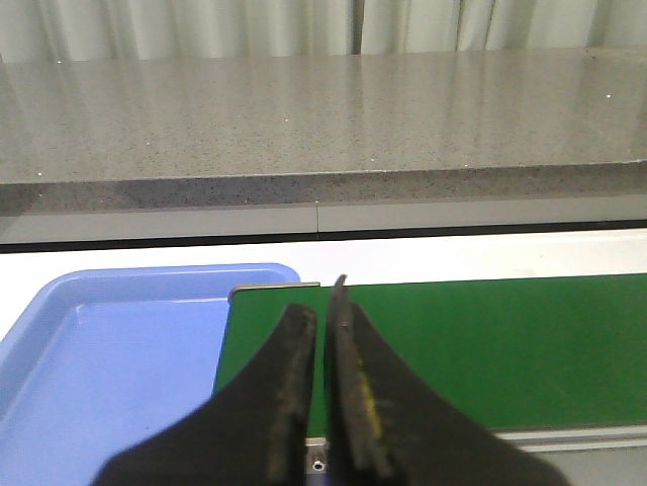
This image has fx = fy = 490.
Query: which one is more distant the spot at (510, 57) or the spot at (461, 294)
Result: The spot at (510, 57).
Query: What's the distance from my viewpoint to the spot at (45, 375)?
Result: 44.5 cm.
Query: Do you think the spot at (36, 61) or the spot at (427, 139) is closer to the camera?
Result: The spot at (427, 139).
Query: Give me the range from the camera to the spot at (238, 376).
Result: 8.3 cm.
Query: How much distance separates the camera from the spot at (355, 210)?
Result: 61.7 cm.
